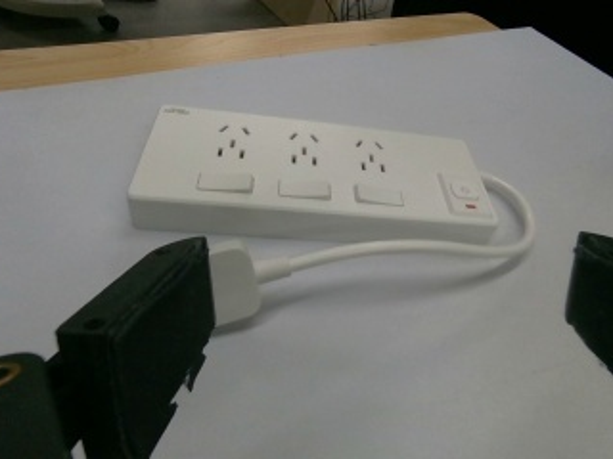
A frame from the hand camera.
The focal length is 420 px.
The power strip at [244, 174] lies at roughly 234 millimetres from the camera.
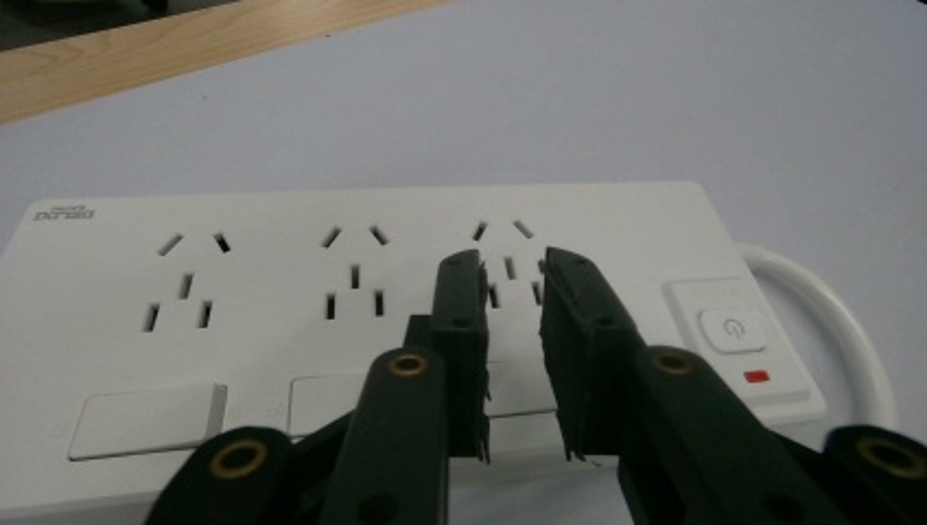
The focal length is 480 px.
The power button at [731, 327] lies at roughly 132 millimetres from the camera.
